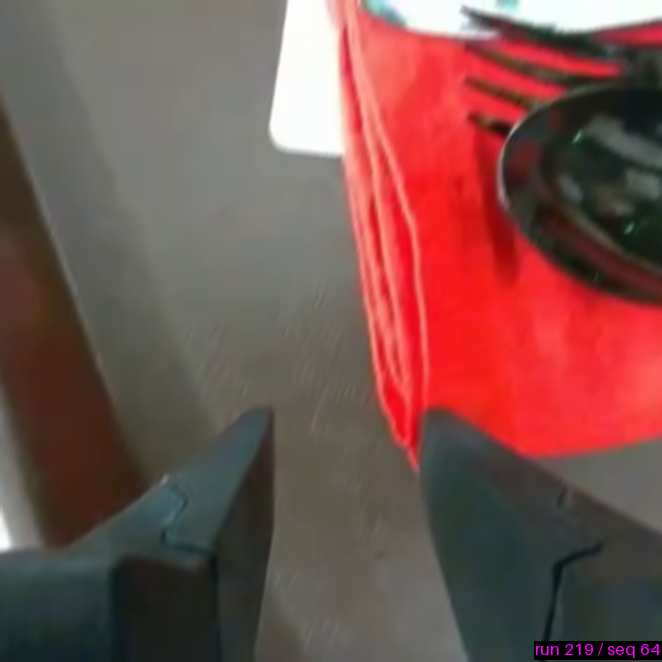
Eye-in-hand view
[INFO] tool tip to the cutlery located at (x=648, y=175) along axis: 0.024 meters
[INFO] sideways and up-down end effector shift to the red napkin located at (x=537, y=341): right 0.038 meters and up 0.013 meters
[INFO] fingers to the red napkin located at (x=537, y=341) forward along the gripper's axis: 0.016 meters
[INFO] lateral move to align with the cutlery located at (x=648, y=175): right 0.058 meters
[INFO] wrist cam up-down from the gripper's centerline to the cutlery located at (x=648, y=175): up 0.045 meters
